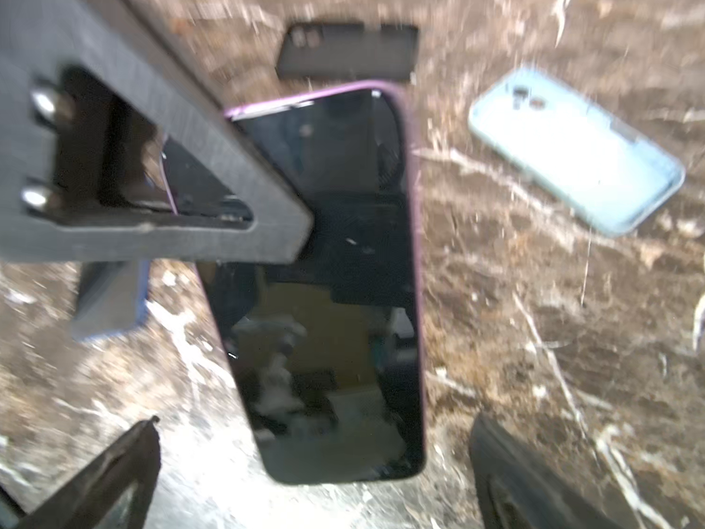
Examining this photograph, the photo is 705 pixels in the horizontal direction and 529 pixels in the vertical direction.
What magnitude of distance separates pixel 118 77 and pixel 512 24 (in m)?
0.40

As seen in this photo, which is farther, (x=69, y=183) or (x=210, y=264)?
(x=210, y=264)

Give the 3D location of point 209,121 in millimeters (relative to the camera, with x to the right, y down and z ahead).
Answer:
(-33, -31, 69)

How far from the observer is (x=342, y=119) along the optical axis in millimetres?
79

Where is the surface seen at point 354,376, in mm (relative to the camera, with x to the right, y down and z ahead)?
(0, 36, 112)

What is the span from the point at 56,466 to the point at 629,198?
482 mm

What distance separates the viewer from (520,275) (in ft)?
0.84

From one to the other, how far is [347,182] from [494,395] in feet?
0.66

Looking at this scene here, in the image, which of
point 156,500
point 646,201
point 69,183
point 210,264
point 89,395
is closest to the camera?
point 69,183

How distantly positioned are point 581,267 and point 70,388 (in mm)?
415

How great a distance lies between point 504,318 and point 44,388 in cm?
37.7

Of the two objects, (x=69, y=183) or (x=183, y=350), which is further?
(x=183, y=350)

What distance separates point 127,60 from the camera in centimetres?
5.8

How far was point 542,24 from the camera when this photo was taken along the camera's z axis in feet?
1.10

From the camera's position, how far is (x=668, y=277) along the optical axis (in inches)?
9.84

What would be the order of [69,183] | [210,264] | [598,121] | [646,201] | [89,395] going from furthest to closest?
[598,121] → [646,201] → [89,395] → [210,264] → [69,183]

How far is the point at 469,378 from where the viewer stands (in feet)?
0.77

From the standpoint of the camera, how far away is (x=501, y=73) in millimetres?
320

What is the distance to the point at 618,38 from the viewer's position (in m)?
0.32

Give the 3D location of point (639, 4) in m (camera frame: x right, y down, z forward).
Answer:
(0.272, -0.235, 0.335)

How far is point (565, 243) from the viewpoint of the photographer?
0.858 ft

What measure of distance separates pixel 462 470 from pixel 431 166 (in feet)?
0.71
